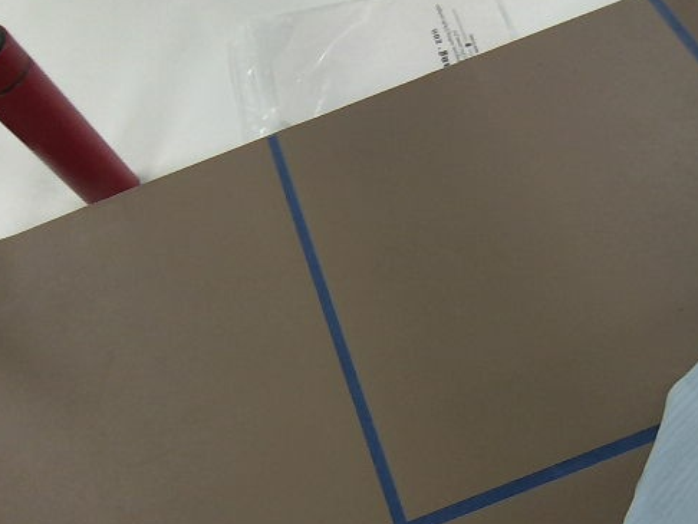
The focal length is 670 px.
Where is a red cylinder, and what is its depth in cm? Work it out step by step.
Location: (45, 115)
Endpoints: (17, 138), (64, 95)
Size in pixels = sqrt((64 - 17)^2 + (138 - 95)^2) = 64 px
Physical size ≈ 5.5 cm
Distance = focal length * physical size / size in pixels = 670 * 5.5 / 64 = 57.6 cm
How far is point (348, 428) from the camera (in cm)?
51.8
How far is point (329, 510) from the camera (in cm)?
49.5
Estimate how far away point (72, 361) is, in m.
0.588
